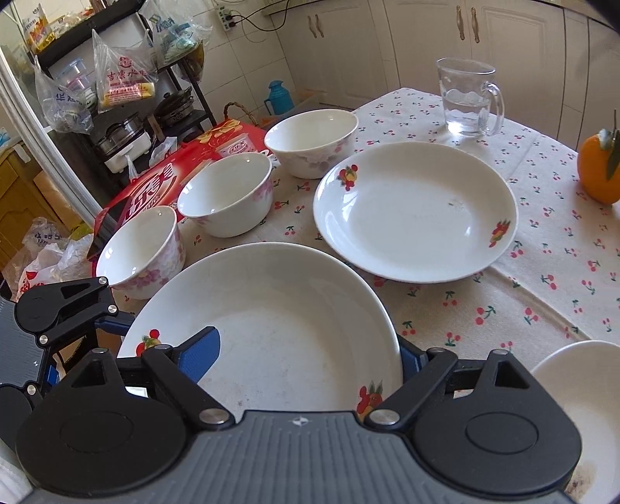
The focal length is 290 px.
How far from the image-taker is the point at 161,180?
544 mm

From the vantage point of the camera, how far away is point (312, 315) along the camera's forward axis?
15.5cm

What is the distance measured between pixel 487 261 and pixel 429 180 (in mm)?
131

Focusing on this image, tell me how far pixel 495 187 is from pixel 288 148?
240 mm

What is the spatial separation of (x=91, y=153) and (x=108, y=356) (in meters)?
1.46

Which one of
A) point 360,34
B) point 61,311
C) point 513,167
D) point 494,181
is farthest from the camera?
point 360,34

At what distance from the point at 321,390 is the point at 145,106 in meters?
1.62

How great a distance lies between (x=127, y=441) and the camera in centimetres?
4.3

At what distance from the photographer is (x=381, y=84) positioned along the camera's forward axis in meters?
1.17

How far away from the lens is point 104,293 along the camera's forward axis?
18.2 cm

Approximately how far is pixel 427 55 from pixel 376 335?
124.1 cm

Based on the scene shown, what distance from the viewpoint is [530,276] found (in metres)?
0.18

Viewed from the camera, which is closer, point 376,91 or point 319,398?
point 319,398

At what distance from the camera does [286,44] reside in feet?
4.59

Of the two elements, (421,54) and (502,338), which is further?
(421,54)

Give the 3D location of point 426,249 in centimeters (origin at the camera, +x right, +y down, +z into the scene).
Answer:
(10.7, -1.4, 22.7)

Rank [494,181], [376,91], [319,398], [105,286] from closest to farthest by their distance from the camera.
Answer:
[319,398], [105,286], [494,181], [376,91]

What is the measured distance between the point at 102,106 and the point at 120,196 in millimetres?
657

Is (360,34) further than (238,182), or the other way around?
(360,34)

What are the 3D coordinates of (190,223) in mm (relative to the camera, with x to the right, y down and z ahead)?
(-140, -55, 346)

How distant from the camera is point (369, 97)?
50.81 inches

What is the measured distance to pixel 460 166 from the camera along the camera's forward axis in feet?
0.80

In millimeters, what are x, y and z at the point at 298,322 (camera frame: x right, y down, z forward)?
(-1, 31, 158)
